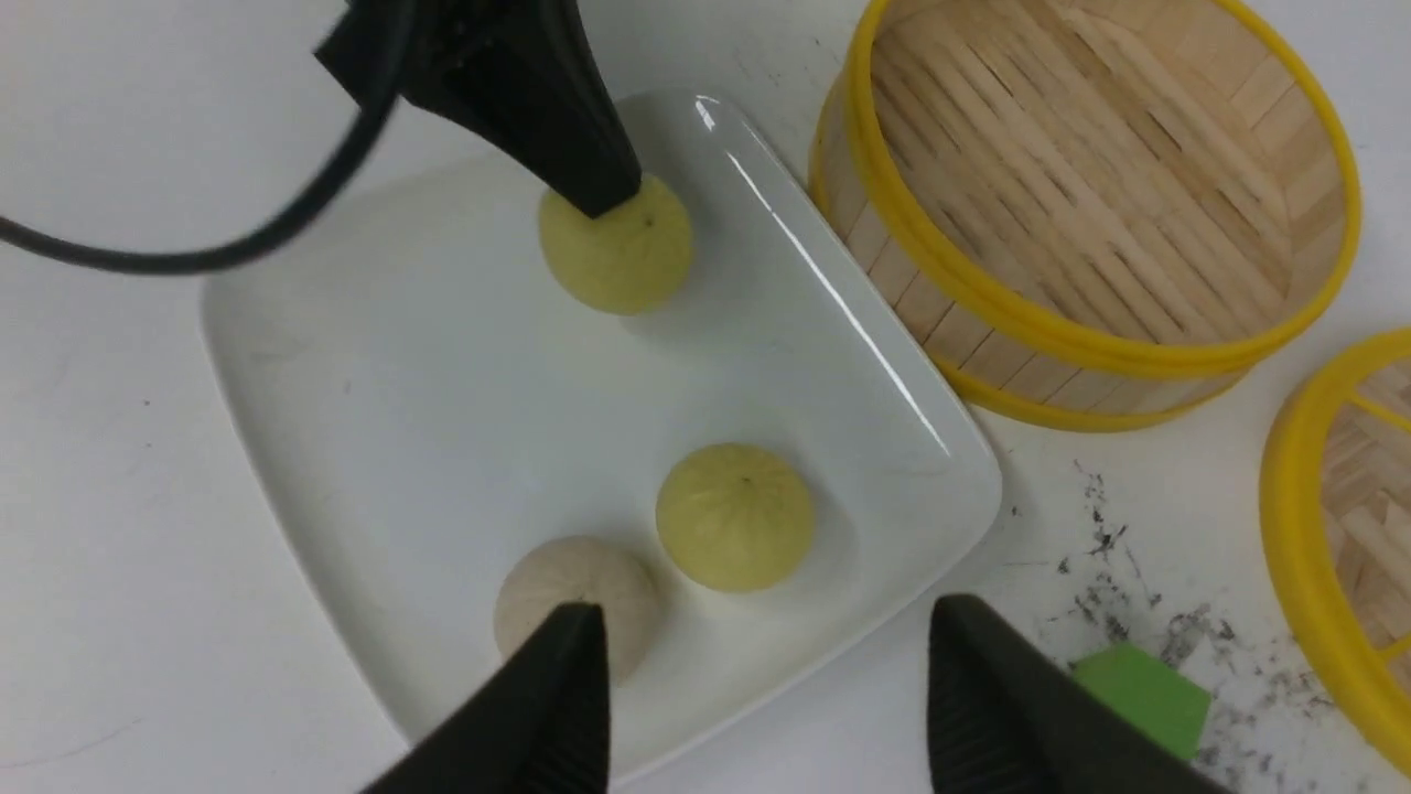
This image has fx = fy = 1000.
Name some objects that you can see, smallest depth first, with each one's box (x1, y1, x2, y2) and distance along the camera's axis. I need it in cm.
white tray: [204, 92, 1001, 781], 37.1 cm
bamboo steamer basket: [1260, 329, 1411, 775], 40.6 cm
bamboo steamer basket: [809, 0, 1361, 431], 43.2 cm

